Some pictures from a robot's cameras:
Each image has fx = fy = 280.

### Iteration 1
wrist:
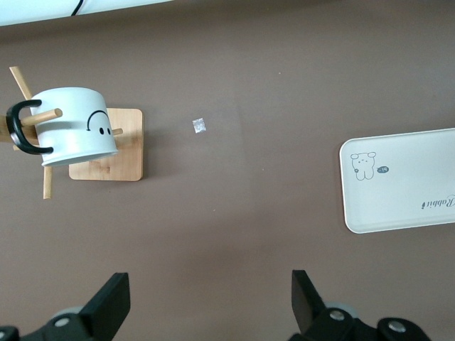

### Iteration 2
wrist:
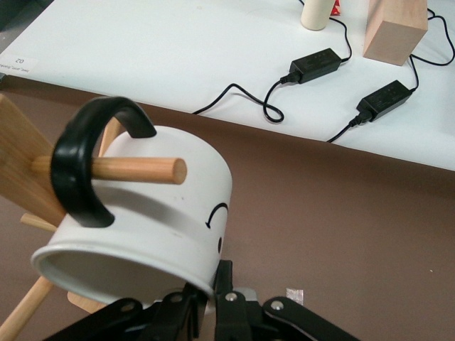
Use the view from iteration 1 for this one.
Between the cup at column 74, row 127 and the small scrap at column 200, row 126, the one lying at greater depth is the small scrap.
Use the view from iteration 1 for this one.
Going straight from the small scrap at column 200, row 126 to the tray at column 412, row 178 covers fifty-one centimetres.
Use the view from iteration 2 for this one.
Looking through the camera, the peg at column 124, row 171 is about ten centimetres away.
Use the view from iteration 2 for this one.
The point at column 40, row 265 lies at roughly thirteen centimetres from the camera.
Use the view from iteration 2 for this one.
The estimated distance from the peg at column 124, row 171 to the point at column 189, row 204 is four centimetres.
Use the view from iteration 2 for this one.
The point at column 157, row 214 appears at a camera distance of twelve centimetres.
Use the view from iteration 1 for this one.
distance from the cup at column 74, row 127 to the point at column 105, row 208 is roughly thirty-three centimetres
